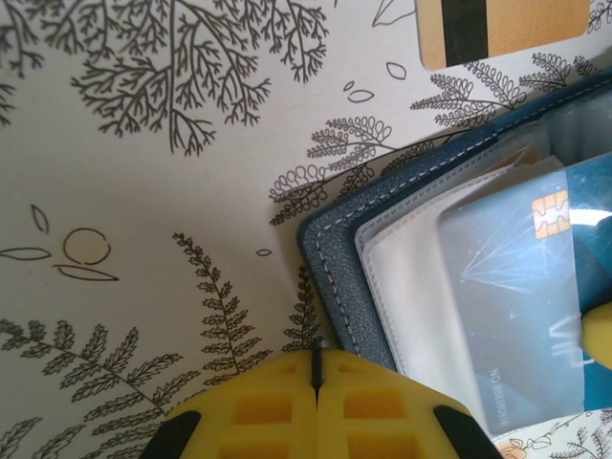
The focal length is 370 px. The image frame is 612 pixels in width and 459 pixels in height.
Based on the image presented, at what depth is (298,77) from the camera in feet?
0.242

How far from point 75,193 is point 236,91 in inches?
1.34

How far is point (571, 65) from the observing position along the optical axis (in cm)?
10.0

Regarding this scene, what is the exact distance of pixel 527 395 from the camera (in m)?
0.109

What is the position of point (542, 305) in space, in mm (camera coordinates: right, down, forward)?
(60, 20, 96)

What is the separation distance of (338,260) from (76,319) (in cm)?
5.3

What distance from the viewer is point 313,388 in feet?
0.228

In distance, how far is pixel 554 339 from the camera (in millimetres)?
101

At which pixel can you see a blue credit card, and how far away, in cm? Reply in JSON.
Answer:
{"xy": [516, 278], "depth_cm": 9.1}

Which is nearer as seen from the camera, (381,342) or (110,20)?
(110,20)

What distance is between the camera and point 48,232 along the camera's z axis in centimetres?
6.5

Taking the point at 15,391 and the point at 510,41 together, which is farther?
the point at 510,41

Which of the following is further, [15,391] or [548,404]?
[548,404]

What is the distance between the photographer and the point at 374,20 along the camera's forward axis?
0.251 ft

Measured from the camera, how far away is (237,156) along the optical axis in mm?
73

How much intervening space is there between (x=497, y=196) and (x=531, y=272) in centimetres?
2.3

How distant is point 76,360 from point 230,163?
0.161 feet

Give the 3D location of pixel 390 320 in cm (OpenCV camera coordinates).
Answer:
(1.9, 2.1, 8.6)
